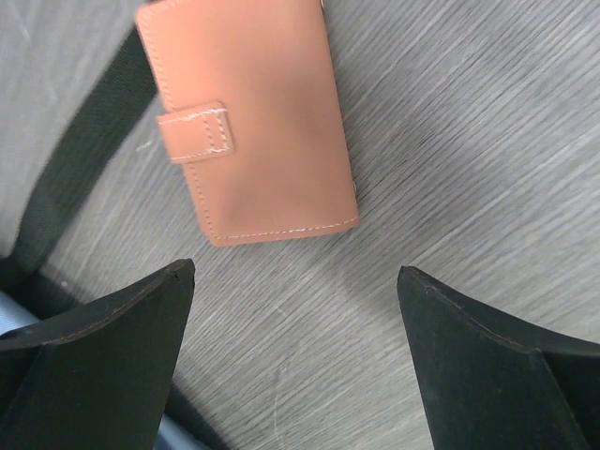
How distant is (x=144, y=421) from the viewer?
104 millimetres

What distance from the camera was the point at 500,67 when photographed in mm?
133

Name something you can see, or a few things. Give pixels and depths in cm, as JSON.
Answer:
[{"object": "tan wallet", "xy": [247, 122], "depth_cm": 14.5}, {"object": "black strap", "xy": [83, 159], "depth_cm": 20.4}]

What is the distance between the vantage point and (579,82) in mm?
128

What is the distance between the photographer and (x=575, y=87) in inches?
5.06

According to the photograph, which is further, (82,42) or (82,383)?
(82,42)

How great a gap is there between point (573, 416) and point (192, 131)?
0.482 ft

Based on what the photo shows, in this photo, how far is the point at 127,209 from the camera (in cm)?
20.9

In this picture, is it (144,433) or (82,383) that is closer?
(82,383)

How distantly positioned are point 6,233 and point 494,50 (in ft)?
1.005

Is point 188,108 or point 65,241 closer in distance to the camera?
point 188,108

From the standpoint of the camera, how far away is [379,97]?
0.149 meters

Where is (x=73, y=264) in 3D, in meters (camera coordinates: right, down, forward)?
(-0.151, 0.027, 0.240)

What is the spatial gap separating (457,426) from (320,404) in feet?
0.459

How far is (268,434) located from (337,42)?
235 mm

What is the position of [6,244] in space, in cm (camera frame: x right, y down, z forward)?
(-20.7, 1.4, 25.4)

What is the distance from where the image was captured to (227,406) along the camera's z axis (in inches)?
9.59

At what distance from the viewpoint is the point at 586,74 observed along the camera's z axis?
12.6 cm
